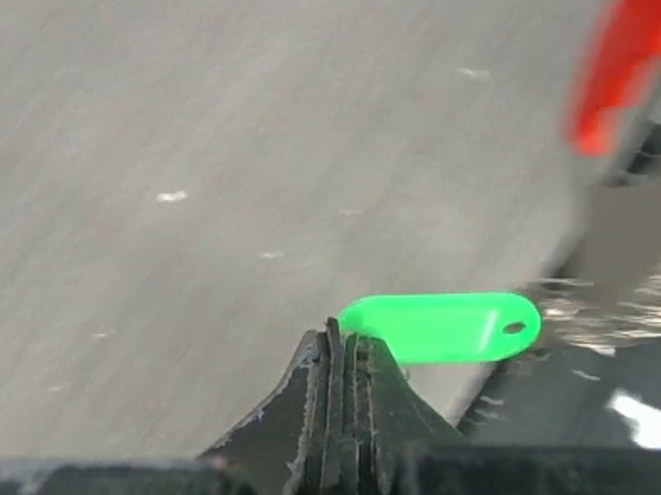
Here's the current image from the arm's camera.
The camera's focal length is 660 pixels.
is the spot at pixel (299, 234) further away than 34 inches from cam no
the depth at the spot at pixel (44, 338)? I'd estimate 13.5 inches.
Find the real distance, not the image one, between the spot at pixel (299, 234) and the spot at pixel (29, 453). Approximately 6.9 inches.
Please tell me the depth of the spot at pixel (396, 44) as seen from the camera. Close to 15.2 inches.
